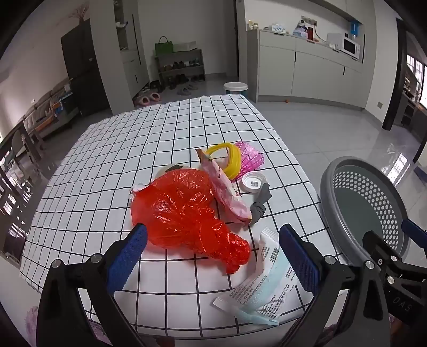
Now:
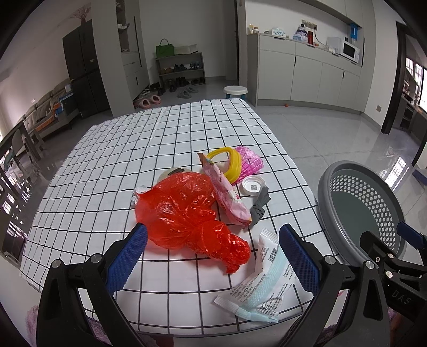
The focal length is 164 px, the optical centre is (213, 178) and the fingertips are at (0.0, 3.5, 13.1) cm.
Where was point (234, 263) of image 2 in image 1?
[233, 263]
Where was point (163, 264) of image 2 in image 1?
[161, 264]
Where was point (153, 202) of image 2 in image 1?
[149, 200]
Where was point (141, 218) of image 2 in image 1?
[137, 217]
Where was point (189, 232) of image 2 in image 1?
[186, 231]
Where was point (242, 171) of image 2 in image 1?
[242, 167]
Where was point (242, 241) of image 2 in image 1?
[242, 240]
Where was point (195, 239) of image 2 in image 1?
[193, 238]
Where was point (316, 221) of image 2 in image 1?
[319, 219]
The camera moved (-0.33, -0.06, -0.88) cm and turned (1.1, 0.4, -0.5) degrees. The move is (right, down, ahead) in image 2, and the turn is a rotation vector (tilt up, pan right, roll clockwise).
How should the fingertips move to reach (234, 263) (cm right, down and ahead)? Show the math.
In image 1: (233, 263)
Lens distortion: too large to triangulate
Depth by eye ~ 16.7 cm
Right of the camera ~ 2.3 cm
Down from the camera ~ 9.5 cm
Offset = (right, down, depth) - fingertips = (2.3, 9.5, 16.7) - (0.0, 3.5, 13.1) = (2.3, 6.0, 3.6) cm
Between the fingers? no
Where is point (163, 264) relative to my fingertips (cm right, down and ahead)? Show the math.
In image 1: (161, 264)
Lens distortion: too large to triangulate
Depth by eye ~ 19.2 cm
Right of the camera ~ -6.8 cm
Down from the camera ~ 11.6 cm
Offset = (right, down, depth) - fingertips = (-6.8, 11.6, 19.2) - (0.0, 3.5, 13.1) = (-6.8, 8.1, 6.1) cm
Between the fingers? no
